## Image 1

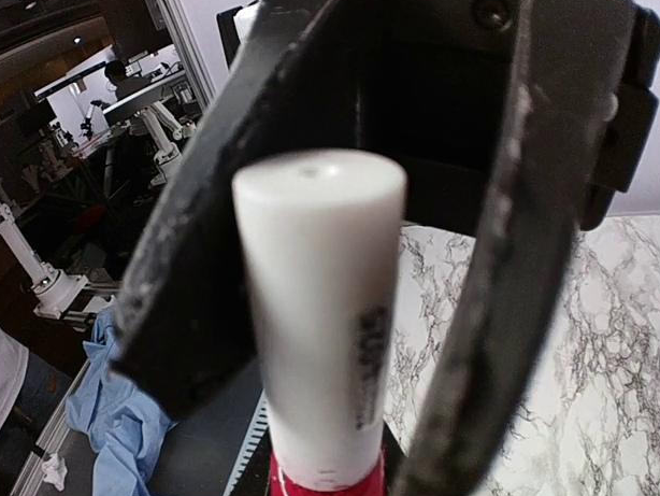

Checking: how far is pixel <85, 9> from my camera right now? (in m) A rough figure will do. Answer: 3.4 m
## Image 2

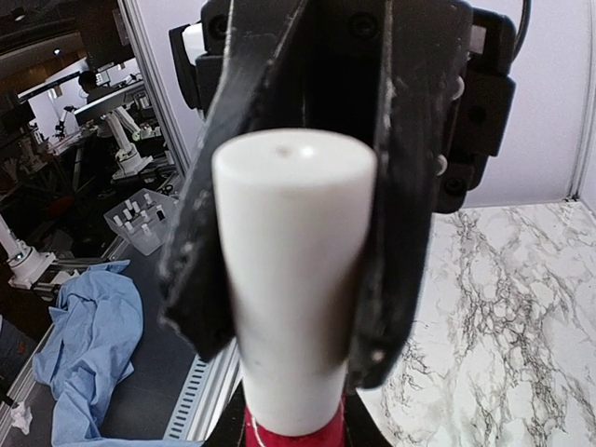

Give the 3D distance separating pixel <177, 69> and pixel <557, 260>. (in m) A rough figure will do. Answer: 0.7 m
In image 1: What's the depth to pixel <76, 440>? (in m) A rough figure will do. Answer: 0.5 m
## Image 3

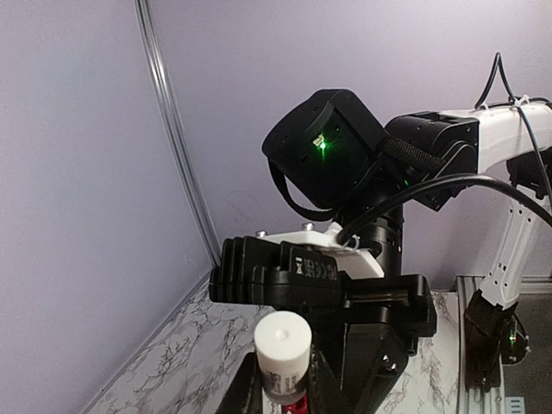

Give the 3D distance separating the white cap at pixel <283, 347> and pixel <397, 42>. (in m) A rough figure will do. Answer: 0.6 m
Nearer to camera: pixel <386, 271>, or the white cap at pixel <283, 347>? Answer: the white cap at pixel <283, 347>
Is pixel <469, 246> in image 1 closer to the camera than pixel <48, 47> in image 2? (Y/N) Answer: Y
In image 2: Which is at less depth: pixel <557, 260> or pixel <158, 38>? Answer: pixel <557, 260>
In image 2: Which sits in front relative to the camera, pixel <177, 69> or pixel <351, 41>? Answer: pixel <351, 41>
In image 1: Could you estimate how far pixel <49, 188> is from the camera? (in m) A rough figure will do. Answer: 2.5 m
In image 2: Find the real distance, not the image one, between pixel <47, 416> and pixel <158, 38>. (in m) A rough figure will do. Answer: 0.8 m
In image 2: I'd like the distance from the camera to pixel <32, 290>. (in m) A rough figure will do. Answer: 0.7 m
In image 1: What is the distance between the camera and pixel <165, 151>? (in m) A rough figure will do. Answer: 1.3 m
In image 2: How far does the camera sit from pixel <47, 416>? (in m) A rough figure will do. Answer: 0.4 m
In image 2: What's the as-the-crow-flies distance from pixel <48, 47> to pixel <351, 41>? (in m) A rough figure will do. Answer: 5.5 m
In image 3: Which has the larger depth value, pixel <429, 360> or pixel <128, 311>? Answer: pixel <128, 311>
